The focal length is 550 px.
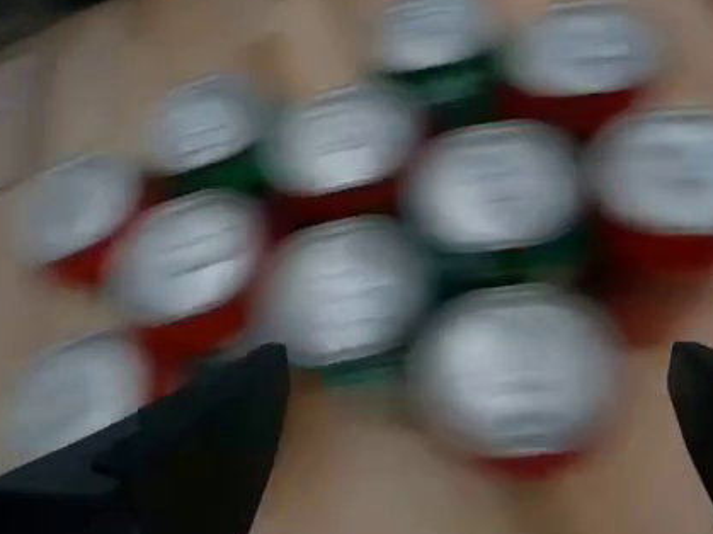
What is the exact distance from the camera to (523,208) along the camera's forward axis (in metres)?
0.190

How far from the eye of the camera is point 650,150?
0.609 ft

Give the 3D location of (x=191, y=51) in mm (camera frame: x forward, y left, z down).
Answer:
(464, 132, -174)

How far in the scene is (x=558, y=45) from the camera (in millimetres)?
215

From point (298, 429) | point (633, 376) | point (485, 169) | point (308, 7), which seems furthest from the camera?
point (308, 7)

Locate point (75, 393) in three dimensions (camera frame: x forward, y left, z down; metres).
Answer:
(0.210, 0.100, 0.046)

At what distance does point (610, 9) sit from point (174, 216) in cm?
19.6

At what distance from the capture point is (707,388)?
0.085 metres

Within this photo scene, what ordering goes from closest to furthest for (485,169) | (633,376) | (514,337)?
(514,337), (485,169), (633,376)

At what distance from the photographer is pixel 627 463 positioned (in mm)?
254

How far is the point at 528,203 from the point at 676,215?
1.92 inches

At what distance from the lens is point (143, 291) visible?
22.0 cm

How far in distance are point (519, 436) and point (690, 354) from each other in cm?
7.6

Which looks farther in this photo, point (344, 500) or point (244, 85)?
point (344, 500)

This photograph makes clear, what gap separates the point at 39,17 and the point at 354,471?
0.493 metres

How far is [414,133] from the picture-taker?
0.218 m

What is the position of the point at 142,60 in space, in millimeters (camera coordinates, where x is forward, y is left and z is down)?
(476, 175, -170)

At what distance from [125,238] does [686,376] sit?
21.6cm

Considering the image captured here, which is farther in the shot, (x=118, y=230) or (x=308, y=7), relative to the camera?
(x=308, y=7)

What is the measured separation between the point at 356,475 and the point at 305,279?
13.7 cm

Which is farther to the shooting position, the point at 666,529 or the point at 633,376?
the point at 633,376

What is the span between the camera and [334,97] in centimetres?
23.7

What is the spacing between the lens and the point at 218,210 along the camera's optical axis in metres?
0.227
